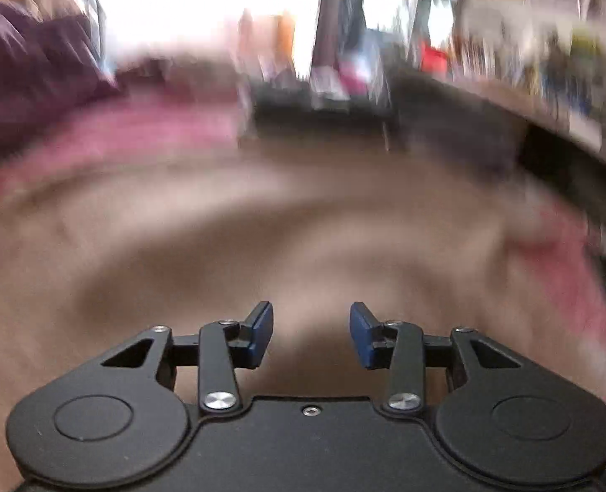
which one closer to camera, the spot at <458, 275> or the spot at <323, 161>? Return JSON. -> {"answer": "spot at <458, 275>"}
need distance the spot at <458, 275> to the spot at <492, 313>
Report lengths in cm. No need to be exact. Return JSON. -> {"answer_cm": 4}
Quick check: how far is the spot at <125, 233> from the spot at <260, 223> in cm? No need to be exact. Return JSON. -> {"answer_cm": 11}
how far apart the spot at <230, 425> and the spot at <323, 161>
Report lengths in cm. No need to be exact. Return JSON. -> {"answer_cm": 35}
